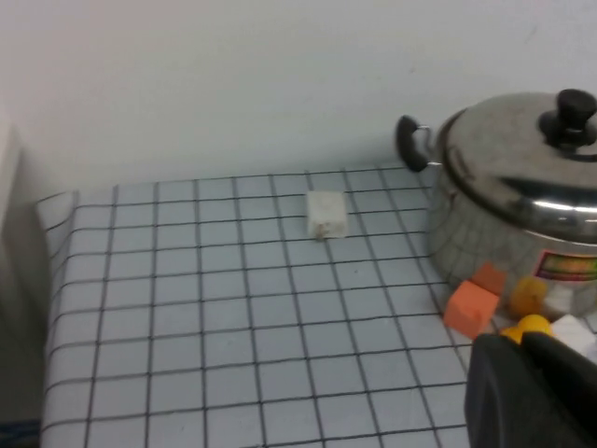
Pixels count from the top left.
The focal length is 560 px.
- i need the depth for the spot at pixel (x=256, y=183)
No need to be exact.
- 72 centimetres
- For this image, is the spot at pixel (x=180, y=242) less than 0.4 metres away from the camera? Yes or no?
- No
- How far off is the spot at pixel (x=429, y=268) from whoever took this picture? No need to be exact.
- 62 centimetres
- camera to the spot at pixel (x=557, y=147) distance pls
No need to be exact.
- 51 centimetres
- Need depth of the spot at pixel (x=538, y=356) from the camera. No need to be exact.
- 10 centimetres
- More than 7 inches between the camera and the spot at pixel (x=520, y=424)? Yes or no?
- No
